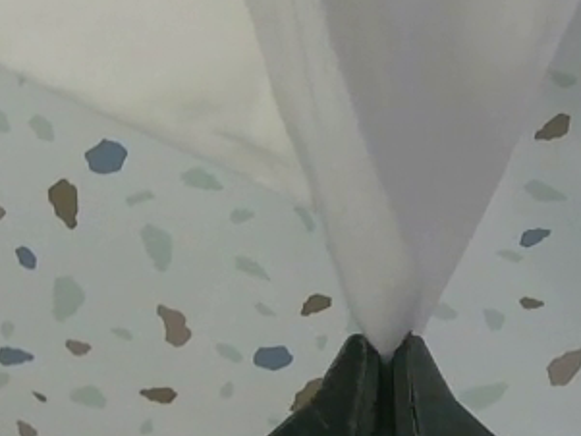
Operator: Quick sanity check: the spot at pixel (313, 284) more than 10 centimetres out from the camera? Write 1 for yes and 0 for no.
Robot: 1
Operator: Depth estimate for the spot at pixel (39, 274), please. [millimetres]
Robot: 308 millimetres
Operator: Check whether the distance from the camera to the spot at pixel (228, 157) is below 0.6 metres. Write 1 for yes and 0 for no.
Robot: 1
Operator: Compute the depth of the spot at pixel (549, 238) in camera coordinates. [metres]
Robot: 0.265 metres
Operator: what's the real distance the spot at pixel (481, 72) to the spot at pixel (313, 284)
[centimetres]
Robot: 10.3 centimetres
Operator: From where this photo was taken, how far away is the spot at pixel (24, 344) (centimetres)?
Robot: 32.5 centimetres
